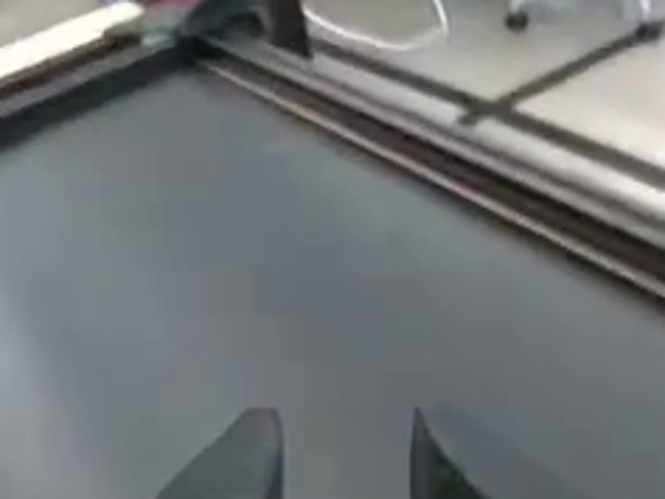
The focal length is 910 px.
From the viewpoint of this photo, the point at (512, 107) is 2106 mm away.
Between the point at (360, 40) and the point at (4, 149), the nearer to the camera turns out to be the point at (4, 149).
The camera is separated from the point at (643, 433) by 292 mm.
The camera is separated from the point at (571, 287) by 357 mm.
